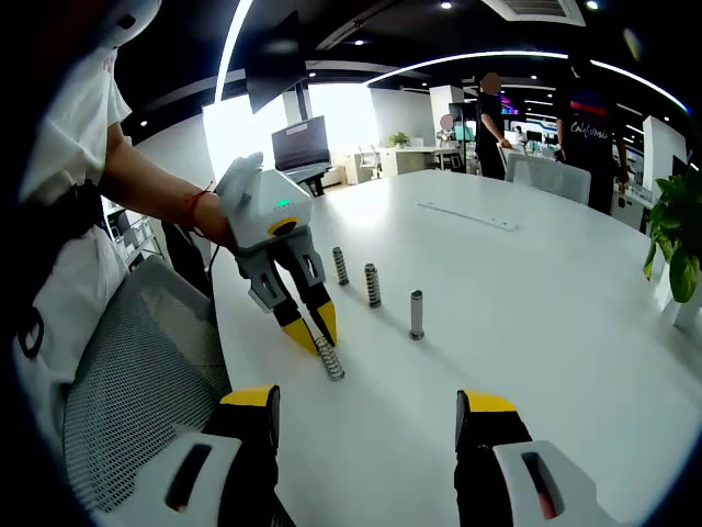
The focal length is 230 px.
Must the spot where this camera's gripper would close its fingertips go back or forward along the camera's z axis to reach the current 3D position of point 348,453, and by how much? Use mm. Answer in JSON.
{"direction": "forward", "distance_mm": 25}

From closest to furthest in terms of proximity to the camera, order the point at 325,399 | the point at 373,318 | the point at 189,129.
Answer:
the point at 325,399 → the point at 373,318 → the point at 189,129

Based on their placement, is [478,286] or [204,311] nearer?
[478,286]

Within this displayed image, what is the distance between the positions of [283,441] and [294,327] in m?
0.115

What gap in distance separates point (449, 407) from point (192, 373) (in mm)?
282

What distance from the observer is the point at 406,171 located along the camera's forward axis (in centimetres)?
382.9

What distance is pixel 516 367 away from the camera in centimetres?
18.6

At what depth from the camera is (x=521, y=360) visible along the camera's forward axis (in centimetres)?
19.0

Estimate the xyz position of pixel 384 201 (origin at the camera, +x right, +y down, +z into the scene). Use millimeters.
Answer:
(70, -246, 704)

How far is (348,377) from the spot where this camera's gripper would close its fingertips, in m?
0.099

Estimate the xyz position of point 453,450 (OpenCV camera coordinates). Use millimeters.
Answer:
(72, 136, 137)

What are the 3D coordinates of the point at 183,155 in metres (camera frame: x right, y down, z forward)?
(-3.051, -2.120, 2.663)

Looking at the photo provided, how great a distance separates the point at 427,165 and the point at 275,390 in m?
4.664

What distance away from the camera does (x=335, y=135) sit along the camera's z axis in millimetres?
4135

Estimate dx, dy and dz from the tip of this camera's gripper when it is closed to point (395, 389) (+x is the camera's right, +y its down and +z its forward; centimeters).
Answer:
(2.7, 4.0, 7.2)

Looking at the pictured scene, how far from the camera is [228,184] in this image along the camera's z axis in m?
0.151

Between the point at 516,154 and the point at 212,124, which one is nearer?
the point at 516,154

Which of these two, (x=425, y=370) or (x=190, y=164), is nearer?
(x=425, y=370)

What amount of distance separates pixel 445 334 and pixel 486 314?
64mm

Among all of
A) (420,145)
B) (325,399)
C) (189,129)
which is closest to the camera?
(325,399)

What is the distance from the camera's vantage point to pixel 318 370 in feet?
0.745

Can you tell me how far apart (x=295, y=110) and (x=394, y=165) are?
2.211m

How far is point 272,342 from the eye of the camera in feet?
0.881

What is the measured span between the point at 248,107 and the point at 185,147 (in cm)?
132.7

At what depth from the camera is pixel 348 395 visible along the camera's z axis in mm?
199

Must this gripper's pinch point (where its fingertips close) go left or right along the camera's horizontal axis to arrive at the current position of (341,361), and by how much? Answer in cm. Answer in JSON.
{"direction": "left", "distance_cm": 2.6}

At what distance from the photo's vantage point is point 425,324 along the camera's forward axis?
0.855 feet
